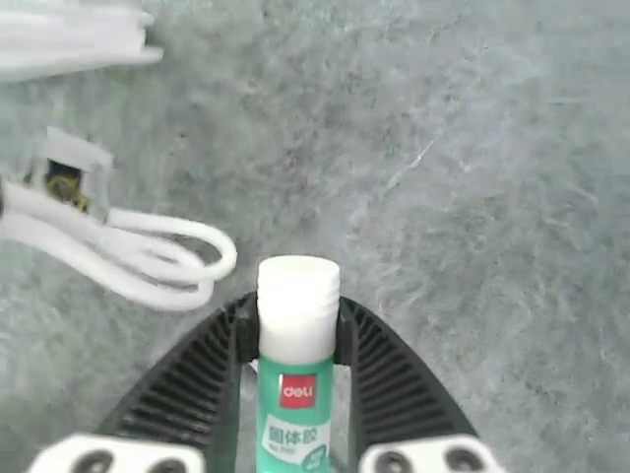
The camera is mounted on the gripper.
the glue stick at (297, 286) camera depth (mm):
114
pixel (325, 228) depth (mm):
238
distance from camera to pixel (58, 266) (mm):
239
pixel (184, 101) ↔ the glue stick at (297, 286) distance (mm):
166
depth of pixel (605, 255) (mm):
241
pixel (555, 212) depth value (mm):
241
